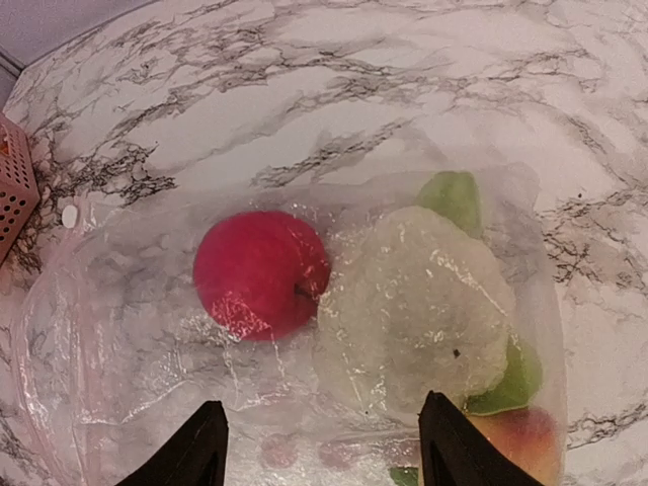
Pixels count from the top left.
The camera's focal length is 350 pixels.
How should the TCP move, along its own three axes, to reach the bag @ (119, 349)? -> Using the gripper's own axes, the move from the fingertips to the bag @ (119, 349) is 6.7 inches to the left, 4.3 inches down and 4.9 inches forward.
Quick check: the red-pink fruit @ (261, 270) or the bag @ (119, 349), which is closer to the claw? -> In the comparison of the red-pink fruit @ (261, 270) and the bag, the gripper's nearest is the red-pink fruit.
